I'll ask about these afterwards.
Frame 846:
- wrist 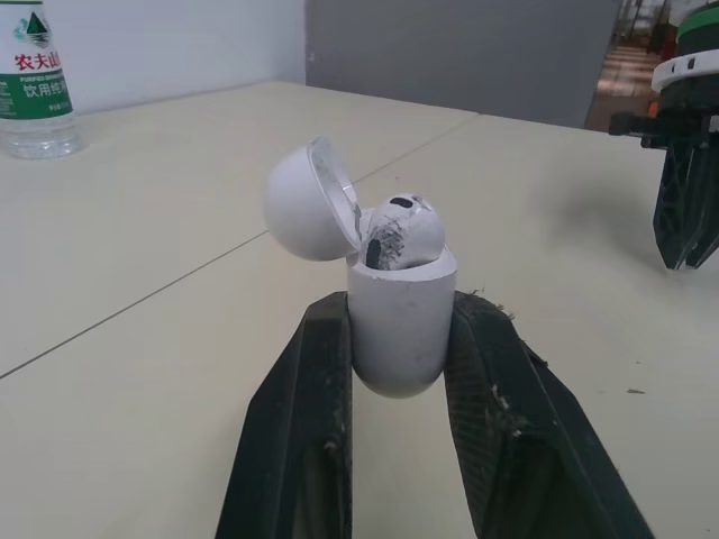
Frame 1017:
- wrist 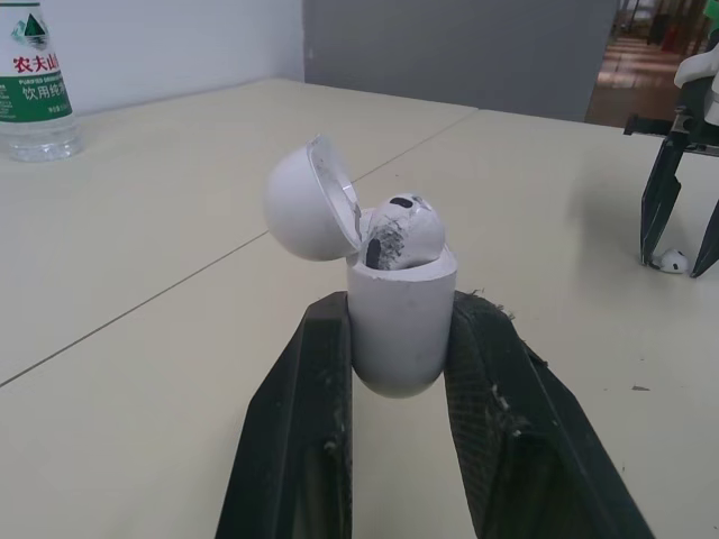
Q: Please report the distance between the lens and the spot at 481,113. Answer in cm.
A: 62.1 cm
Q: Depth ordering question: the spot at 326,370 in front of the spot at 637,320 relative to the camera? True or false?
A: true
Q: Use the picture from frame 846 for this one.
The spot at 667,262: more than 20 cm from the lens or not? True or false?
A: true
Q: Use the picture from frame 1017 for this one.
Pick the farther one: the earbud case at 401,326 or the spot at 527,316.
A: the spot at 527,316
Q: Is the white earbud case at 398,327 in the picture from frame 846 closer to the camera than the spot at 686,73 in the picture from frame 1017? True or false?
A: true
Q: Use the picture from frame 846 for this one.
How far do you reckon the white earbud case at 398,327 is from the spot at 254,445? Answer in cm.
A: 3.0 cm
